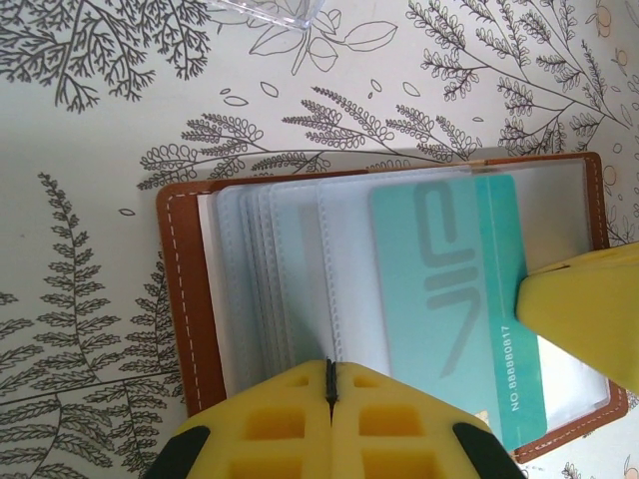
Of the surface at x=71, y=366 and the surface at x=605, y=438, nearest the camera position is the surface at x=71, y=366.
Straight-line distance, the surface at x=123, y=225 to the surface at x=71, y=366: 3.4 centimeters.
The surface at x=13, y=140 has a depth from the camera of 8.3 centimeters.
